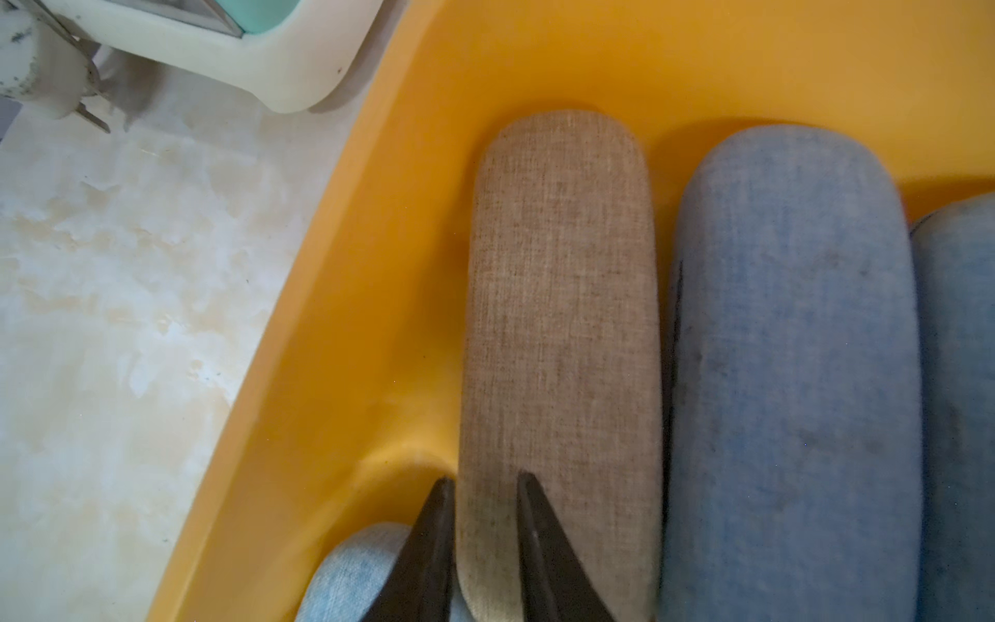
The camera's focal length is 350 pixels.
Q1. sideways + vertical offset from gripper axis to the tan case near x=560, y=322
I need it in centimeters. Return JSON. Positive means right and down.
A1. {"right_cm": 2.0, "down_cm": -3.8}

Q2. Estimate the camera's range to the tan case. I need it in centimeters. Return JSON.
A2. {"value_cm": 10.2}

